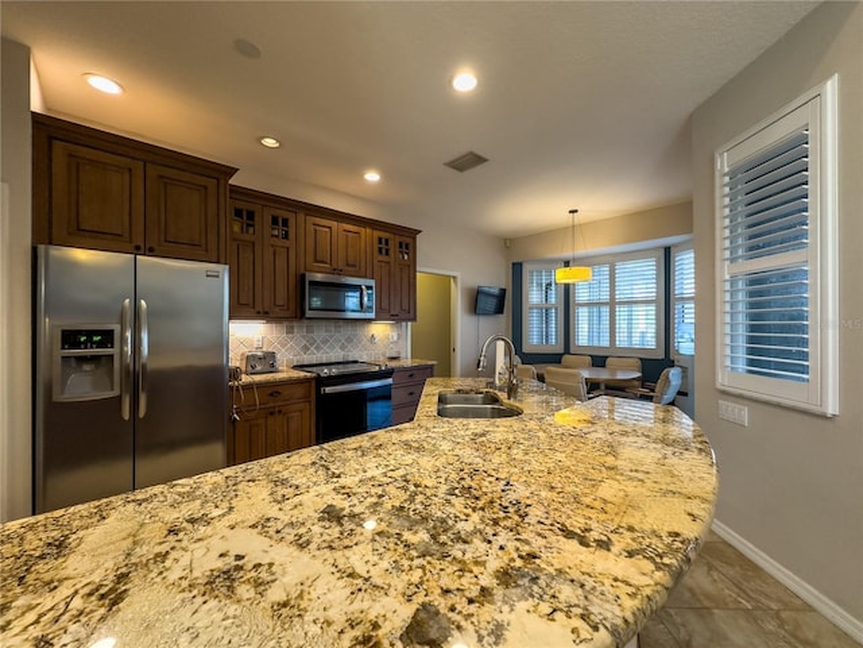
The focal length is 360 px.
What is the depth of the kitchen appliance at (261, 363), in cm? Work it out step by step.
Opposite edges: (244, 362), (277, 362)
True size ≈ 29.7 cm
Size in the image = 277 - 244 = 33 px
Depth = focal length * true size / size in the image = 360 * 29.7 / 33 = 324.0 cm
